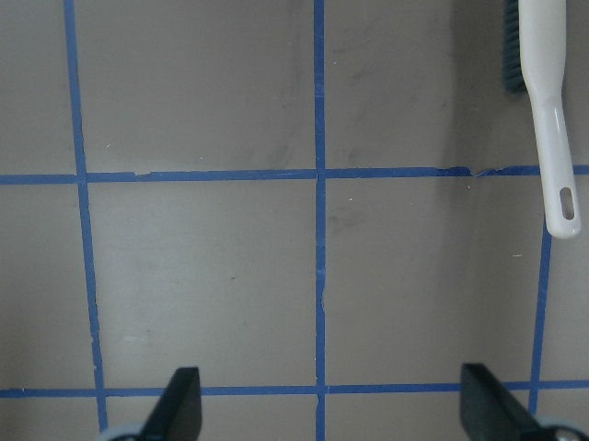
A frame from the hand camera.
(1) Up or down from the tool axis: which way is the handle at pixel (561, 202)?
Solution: It's up.
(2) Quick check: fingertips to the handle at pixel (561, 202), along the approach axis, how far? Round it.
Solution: 0.21 m more.
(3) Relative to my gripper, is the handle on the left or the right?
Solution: Pretty sure it's right.
